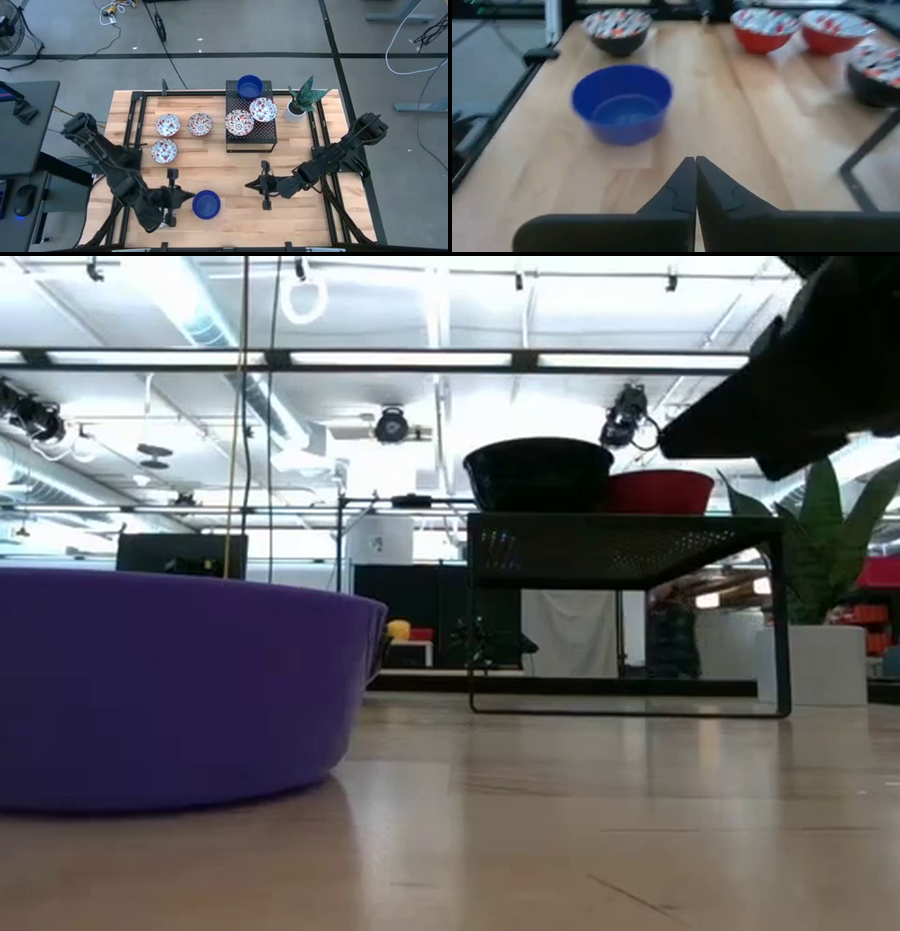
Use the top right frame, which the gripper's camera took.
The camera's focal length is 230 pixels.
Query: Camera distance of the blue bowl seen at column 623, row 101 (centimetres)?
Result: 31.7 cm
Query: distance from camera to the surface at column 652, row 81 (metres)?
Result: 0.306 m
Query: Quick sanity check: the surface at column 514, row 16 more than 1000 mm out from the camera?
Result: no
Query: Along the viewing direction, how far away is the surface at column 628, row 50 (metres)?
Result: 0.388 m
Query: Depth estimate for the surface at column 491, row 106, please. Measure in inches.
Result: 12.0 in
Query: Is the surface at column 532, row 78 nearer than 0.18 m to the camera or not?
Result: no
